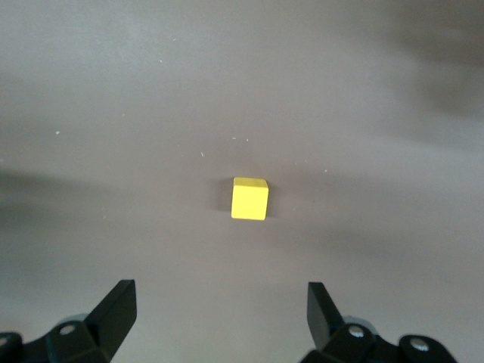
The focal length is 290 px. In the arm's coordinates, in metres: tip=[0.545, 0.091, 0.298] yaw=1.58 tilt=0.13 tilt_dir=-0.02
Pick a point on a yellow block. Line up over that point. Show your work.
Yellow block: at (251, 192)
Spot straight below the gripper: (235, 174)
Error right in the image ~ 0.023 m
Error up in the image ~ -0.016 m
Image right, in the arm's axes = (cos(yaw), sin(yaw)) = (cos(1.58), sin(1.58)) = (-0.009, 1.000)
Image up, in the arm's axes = (-sin(yaw), cos(yaw)) = (-1.000, -0.009)
Move = error right * image right + error up * image up = 0.023 * (-0.009, 1.000) + (-0.016) * (-1.000, -0.009) = (0.016, 0.023) m
New position = tip + move = (0.545, 0.091) + (0.016, 0.023) = (0.561, 0.114) m
Length of the move = sqrt(0.016**2 + 0.023**2) = 0.028 m
Lined up to begin with (within 0.02 m)? 0.028 >= 0.02, so no
